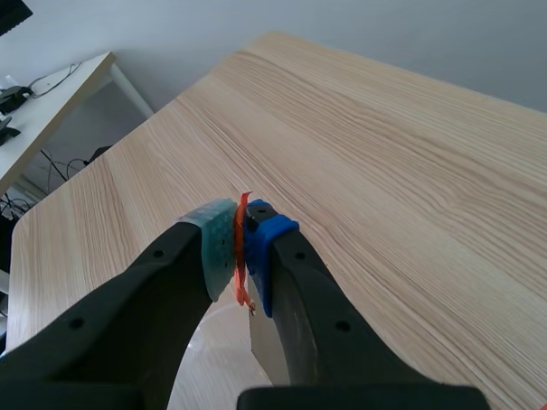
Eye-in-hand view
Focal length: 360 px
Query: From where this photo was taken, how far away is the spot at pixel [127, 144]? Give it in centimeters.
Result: 62.1 centimeters.
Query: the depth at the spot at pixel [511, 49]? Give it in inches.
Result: 29.8 inches.
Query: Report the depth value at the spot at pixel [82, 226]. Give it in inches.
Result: 20.5 inches.
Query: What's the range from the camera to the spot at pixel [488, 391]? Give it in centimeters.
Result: 22.2 centimeters.
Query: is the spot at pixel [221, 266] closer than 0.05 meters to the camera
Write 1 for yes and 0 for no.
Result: 0
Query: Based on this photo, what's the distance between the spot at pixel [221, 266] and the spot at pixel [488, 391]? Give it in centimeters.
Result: 21.0 centimeters.
